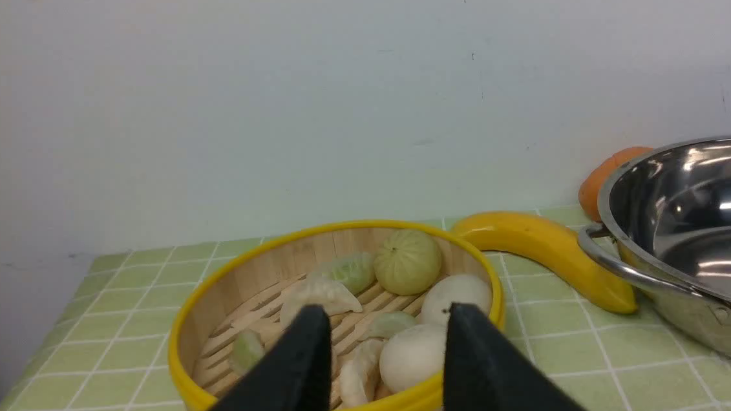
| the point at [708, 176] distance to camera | 50 cm. |
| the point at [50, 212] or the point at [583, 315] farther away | The point at [50, 212]. |
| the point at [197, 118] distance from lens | 56 cm. |
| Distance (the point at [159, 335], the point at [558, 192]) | 40 cm. |
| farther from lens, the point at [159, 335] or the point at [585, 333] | The point at [159, 335]. |
